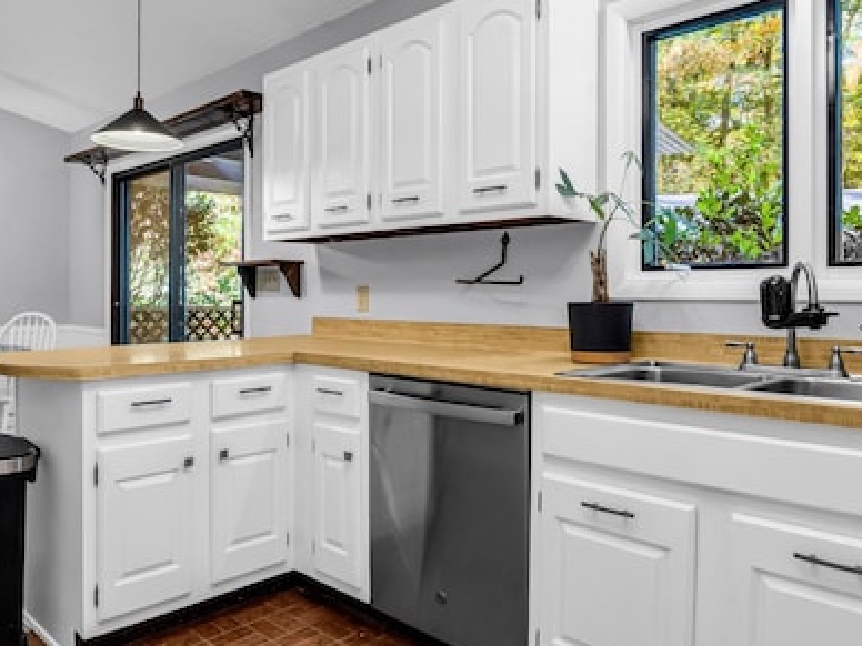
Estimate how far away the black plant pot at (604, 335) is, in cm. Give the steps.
Edges: (568, 331), (633, 331)
Actual size ≈ 20.8 cm
Size in pixels = 633 - 568 = 65 px
Focal length ≈ 720 px
Distance = focal length · actual size / size in pixels = 720 · 20.8 / 65 = 230.4 cm
